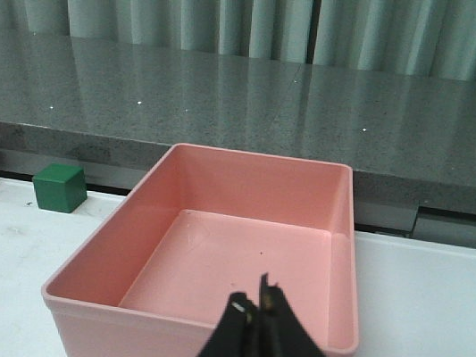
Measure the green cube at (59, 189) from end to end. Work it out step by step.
Actual size ≈ 6.6 cm
Endpoints: (59, 164), (59, 211)
Apparent size = 211 − 164 = 47 px
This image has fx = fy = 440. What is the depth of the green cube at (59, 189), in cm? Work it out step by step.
Distance = focal length × actual size ÷ apparent size = 440 × 6.6 ÷ 47 = 61.8 cm
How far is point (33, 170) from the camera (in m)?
0.677
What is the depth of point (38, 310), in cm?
45.2
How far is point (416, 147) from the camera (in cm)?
65.9
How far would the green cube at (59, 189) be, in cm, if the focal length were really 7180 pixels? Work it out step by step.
Distance = focal length × actual size ÷ apparent size = 7180 × 6.6 ÷ 47 = 1008.3 cm
